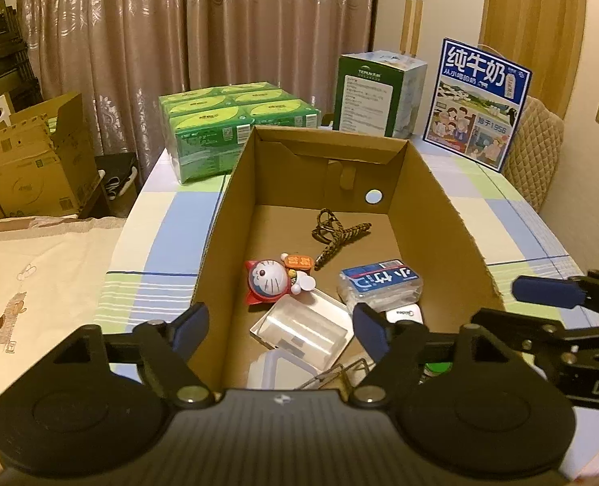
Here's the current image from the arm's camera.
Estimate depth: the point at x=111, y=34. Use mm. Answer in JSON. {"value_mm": 985}
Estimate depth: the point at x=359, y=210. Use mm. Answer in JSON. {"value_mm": 452}
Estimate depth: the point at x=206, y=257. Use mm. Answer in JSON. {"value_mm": 193}
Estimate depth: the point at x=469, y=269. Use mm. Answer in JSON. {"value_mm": 228}
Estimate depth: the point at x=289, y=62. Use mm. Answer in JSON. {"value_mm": 1261}
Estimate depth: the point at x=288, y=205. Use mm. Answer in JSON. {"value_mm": 448}
